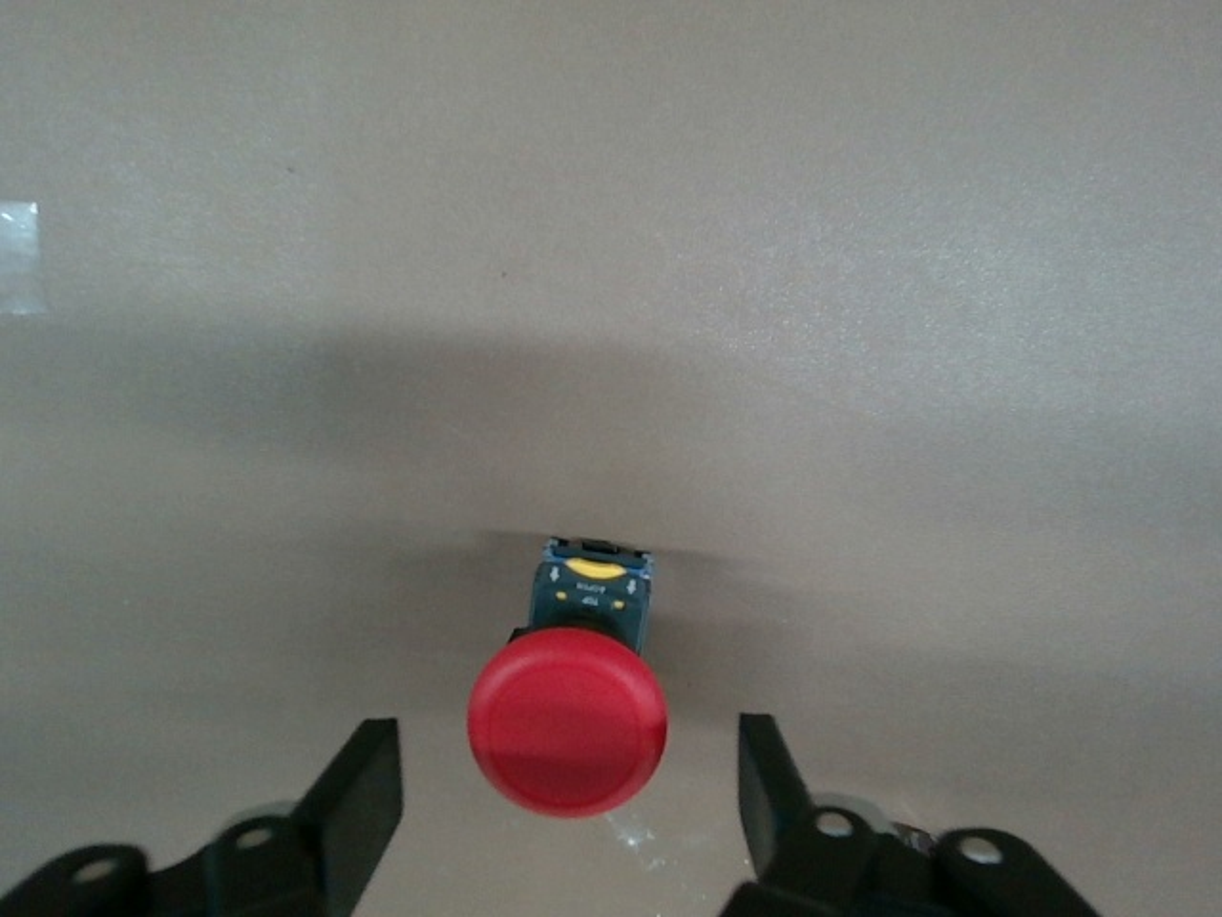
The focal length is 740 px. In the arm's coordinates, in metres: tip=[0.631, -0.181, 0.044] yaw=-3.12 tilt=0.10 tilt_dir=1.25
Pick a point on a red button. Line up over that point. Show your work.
Red button: at (569, 723)
Where the gripper would land: (570, 746)
Offset right in the image ~ 0.002 m
Offset up in the image ~ 0.019 m
Image right, in the arm's axes = (cos(yaw), sin(yaw)) = (cos(-3.12), sin(-3.12)) = (-1.000, -0.022)
Image up, in the arm's axes = (-sin(yaw), cos(yaw)) = (0.022, -1.000)
Move = offset right * image right + offset up * image up = 0.002 * (-1.000, -0.022) + 0.019 * (0.022, -1.000) = (-0.002, -0.019) m
Goal = tip + move = (0.631, -0.181) + (-0.002, -0.019) = (0.629, -0.200) m
Length of the move = sqrt((-0.002)**2 + (-0.019)**2) = 0.019 m
Lined up before the move (within 0.02 m)? 0.019 < 0.02, so yes
